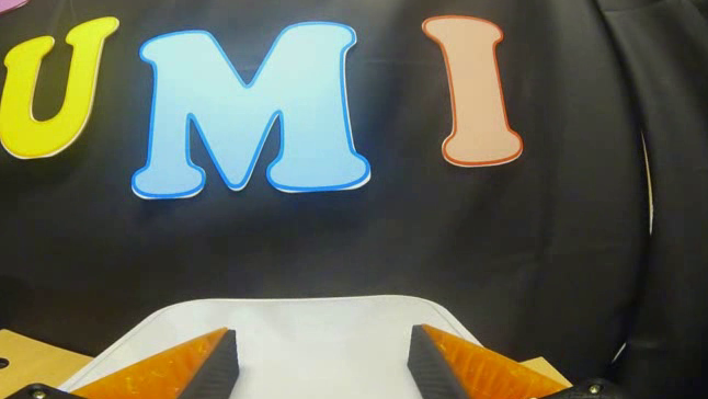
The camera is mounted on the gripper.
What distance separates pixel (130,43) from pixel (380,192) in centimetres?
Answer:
51.2 centimetres
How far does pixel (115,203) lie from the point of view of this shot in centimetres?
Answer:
44.6 centimetres
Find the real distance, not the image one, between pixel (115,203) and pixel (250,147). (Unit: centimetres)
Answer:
24.2 centimetres
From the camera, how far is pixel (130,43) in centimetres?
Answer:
44.6 centimetres
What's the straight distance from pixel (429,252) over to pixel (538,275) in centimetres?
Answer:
23.4 centimetres
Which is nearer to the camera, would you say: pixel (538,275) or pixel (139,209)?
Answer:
pixel (139,209)
